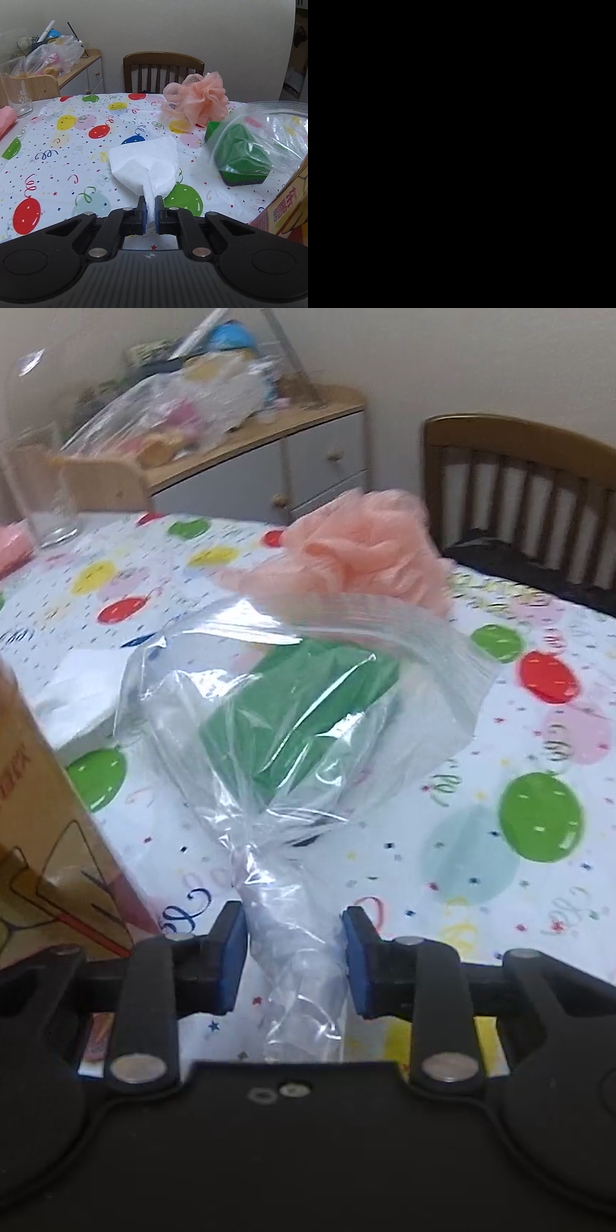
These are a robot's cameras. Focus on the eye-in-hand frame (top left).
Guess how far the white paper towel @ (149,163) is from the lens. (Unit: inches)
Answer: 7
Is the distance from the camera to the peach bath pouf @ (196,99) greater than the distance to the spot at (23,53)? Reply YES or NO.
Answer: NO
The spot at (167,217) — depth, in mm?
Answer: 103
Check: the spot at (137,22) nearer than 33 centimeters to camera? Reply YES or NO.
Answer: NO
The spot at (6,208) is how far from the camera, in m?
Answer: 0.16
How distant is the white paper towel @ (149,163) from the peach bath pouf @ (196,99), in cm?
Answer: 15
